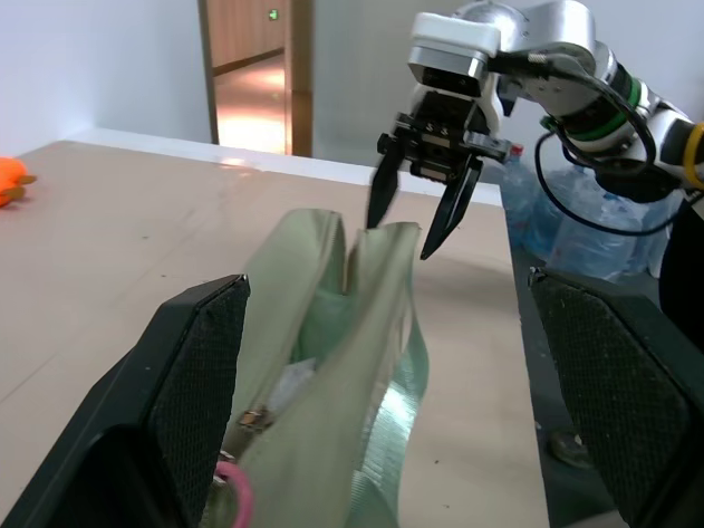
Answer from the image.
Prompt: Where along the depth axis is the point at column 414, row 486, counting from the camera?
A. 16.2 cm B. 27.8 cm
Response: B

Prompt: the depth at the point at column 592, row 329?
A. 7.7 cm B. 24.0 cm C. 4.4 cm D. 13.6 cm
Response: A

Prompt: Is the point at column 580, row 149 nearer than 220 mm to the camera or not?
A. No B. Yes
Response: A

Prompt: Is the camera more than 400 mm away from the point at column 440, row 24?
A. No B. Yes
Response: A

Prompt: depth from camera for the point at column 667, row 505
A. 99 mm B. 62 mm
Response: B

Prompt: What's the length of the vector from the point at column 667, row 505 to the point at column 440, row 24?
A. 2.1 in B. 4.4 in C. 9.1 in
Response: C

